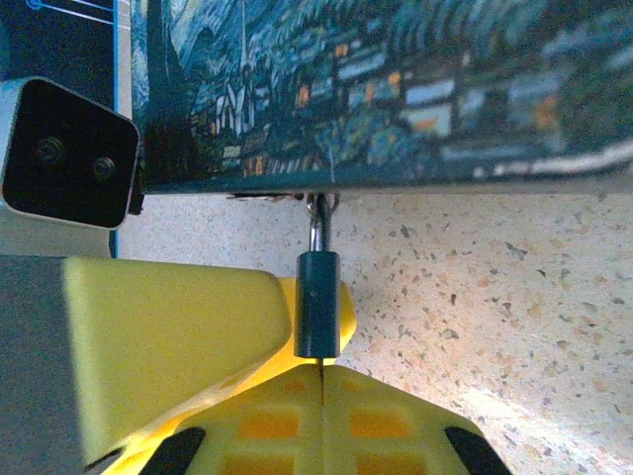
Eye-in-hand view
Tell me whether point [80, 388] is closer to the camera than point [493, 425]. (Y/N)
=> Y
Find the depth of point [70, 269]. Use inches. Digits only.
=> 2.6
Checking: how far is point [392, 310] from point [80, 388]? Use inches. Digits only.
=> 4.3
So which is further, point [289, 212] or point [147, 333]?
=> point [289, 212]
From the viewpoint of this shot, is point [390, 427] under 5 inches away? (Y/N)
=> Y
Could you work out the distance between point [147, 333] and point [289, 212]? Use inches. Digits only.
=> 5.5
